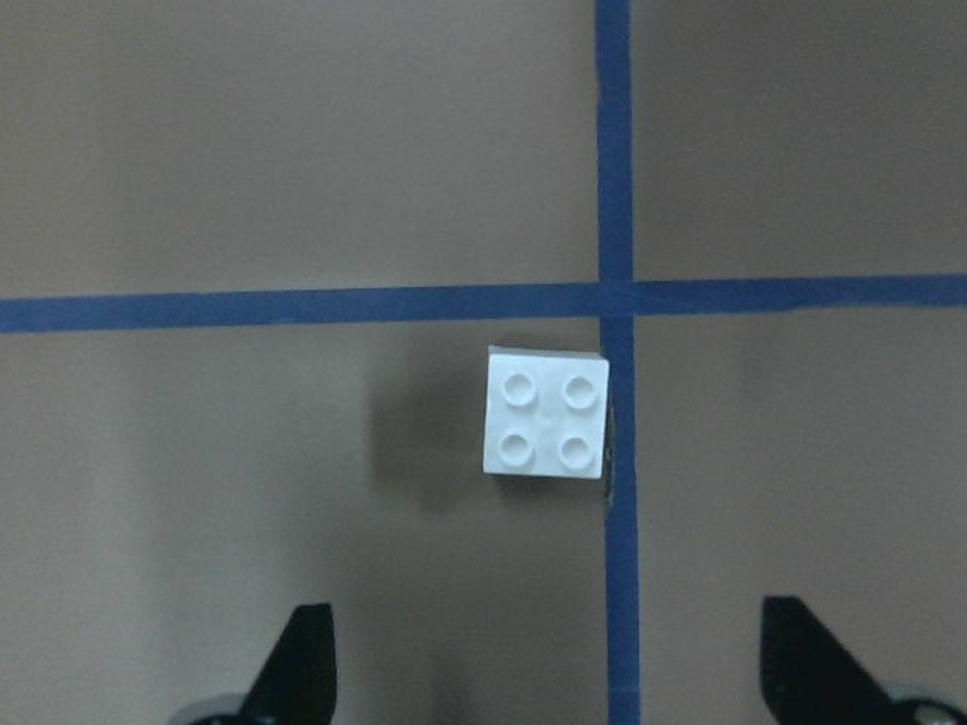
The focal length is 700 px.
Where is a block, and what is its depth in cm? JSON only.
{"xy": [546, 393], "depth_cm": 18.2}
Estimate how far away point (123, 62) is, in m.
0.20
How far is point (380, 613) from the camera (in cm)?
21.1
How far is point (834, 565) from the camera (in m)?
0.21
